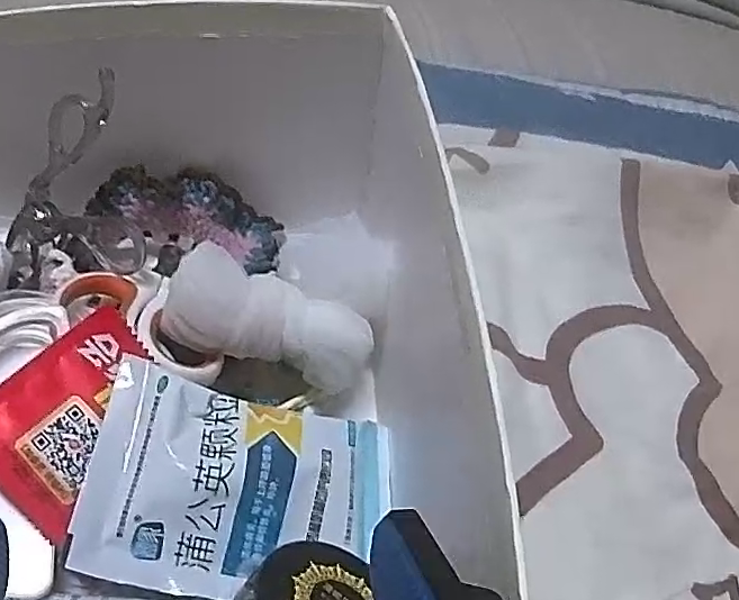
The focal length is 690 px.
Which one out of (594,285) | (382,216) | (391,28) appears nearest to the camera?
(391,28)

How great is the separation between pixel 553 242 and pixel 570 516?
130 mm

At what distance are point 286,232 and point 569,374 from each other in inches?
5.28

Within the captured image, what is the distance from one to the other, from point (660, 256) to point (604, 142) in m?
0.091

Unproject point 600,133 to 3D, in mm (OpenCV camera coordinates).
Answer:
(144, -100, 399)

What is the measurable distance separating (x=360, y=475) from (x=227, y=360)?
0.060 metres

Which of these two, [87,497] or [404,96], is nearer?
[87,497]

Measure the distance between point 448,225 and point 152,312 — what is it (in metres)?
0.114

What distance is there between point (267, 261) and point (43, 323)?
10.3 centimetres

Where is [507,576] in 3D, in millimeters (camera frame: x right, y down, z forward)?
(26, 47, 114)

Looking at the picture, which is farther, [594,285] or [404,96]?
[594,285]

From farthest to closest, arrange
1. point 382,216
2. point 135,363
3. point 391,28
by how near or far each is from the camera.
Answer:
point 382,216 > point 391,28 > point 135,363

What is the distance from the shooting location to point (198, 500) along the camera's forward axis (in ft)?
0.607

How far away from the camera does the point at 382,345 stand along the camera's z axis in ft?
0.786

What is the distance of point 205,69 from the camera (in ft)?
0.786

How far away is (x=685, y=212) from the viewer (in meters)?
0.348

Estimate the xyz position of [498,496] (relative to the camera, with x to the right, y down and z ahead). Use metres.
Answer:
(0.025, 0.035, 0.124)

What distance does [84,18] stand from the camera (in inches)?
8.55

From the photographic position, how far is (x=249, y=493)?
0.191m

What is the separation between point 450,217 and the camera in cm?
16.6

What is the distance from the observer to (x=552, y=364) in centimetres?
28.5

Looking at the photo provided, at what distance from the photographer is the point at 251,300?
0.221 meters

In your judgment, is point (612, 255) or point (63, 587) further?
point (612, 255)
